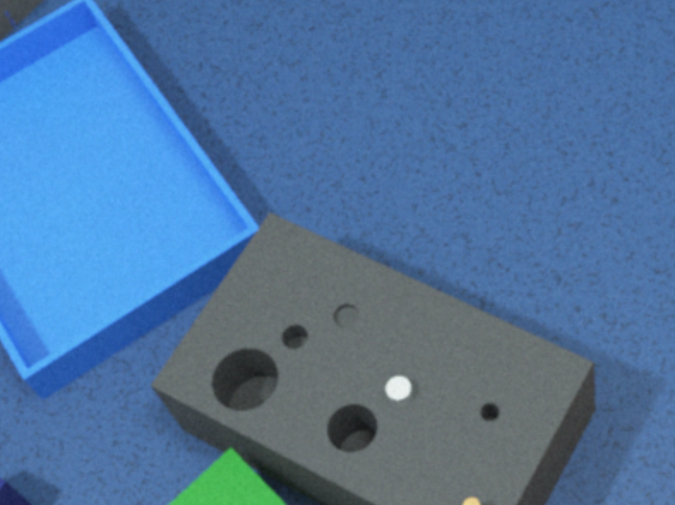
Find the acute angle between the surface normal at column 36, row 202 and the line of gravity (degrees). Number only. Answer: 0
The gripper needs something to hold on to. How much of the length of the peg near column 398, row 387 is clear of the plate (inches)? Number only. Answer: 0.3
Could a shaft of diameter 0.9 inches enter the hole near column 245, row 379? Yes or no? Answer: yes
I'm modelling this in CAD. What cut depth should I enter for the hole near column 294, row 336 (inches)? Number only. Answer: 0.6
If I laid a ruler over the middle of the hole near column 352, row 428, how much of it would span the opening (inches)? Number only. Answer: 1.0
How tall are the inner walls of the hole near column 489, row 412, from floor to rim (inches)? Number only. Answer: 0.8
